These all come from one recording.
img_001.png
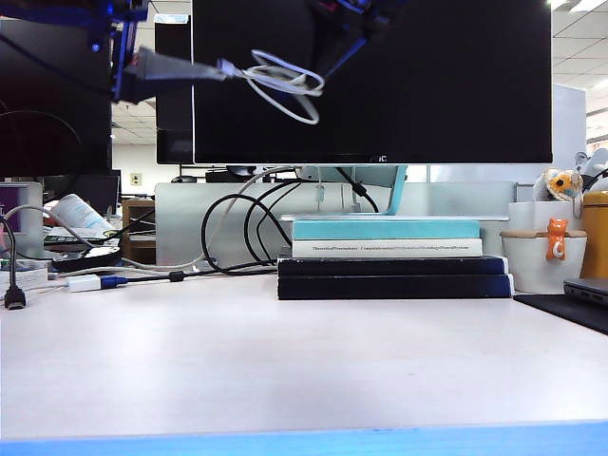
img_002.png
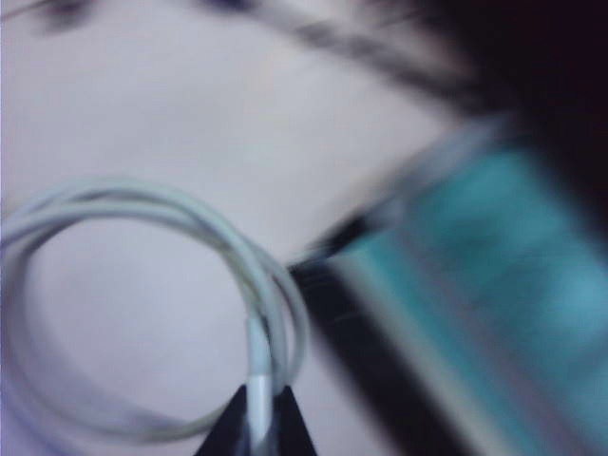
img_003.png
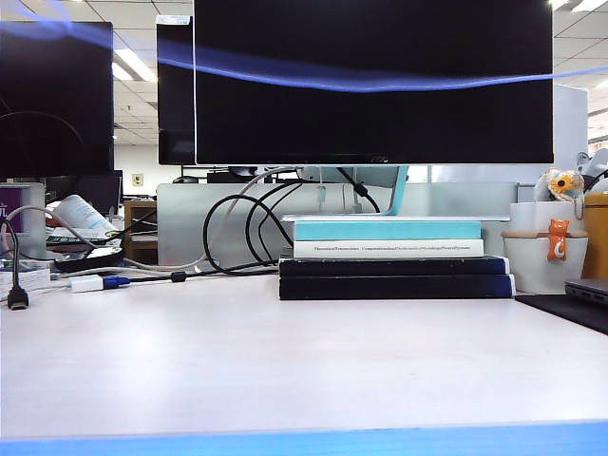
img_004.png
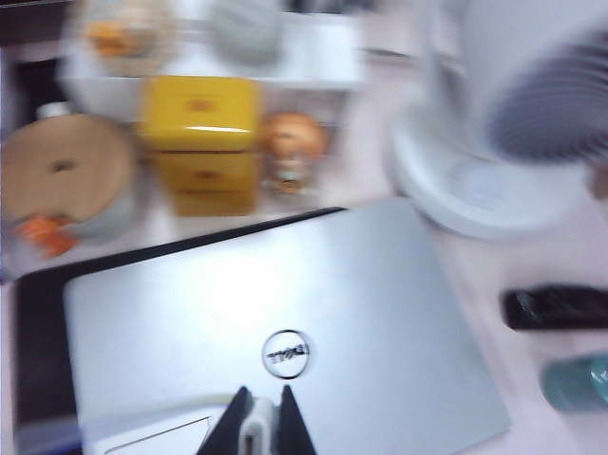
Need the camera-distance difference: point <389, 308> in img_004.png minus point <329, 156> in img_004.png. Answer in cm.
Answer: about -8.7 centimeters
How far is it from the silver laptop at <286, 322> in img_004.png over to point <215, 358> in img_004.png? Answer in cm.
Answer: about 6.6 centimeters
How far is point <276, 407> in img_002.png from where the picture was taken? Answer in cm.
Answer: about 9.6 centimeters
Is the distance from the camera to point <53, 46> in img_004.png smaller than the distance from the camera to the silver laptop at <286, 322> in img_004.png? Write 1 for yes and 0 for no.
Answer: 0
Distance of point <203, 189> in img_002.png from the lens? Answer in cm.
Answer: about 36.9 centimeters
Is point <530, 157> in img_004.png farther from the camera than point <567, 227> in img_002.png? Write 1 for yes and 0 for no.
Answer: 1
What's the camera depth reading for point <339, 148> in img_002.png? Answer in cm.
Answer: about 40.6 centimeters
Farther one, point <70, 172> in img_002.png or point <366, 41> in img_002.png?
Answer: point <366, 41> in img_002.png
